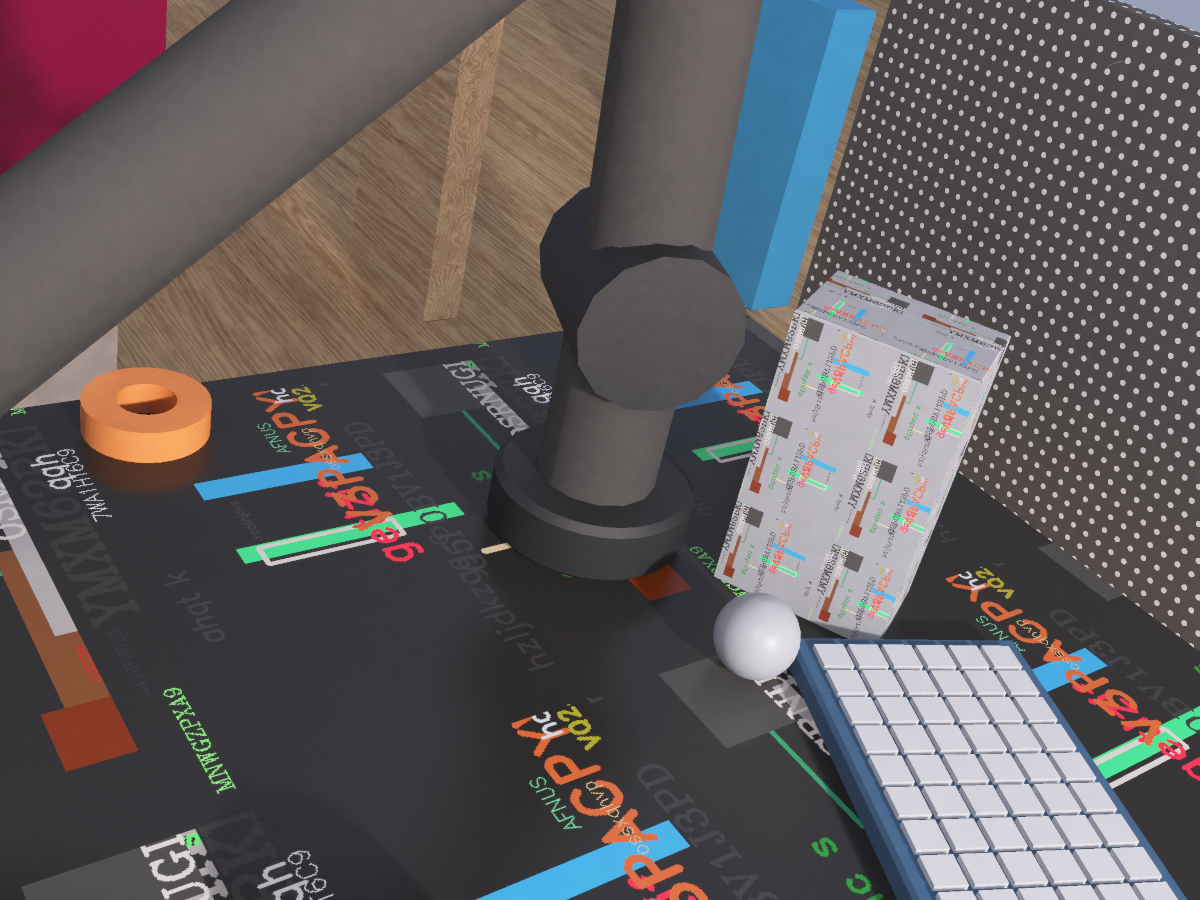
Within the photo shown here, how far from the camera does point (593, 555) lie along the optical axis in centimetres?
70.1

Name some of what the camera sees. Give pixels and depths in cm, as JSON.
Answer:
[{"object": "ball", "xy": [756, 636], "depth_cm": 64.6}]

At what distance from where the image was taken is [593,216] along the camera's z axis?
2.116 feet

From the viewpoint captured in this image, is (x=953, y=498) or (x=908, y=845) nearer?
(x=908, y=845)

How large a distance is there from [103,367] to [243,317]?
18.25 inches

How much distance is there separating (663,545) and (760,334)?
331mm

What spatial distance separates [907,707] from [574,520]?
0.618ft

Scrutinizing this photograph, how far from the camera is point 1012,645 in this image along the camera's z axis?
0.715m

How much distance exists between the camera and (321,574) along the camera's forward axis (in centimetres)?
67.5

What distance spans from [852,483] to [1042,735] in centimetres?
15.1

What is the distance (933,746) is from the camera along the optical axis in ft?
2.070

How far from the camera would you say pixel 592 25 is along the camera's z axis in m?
4.052

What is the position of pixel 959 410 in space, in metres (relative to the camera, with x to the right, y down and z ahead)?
(0.168, -0.018, 0.634)

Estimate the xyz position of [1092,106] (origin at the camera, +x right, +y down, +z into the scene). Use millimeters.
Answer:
(311, -217, 858)

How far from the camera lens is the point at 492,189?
111.04 inches

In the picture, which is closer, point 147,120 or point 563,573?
point 147,120

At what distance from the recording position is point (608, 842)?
1.856ft

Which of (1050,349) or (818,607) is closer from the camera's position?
(818,607)
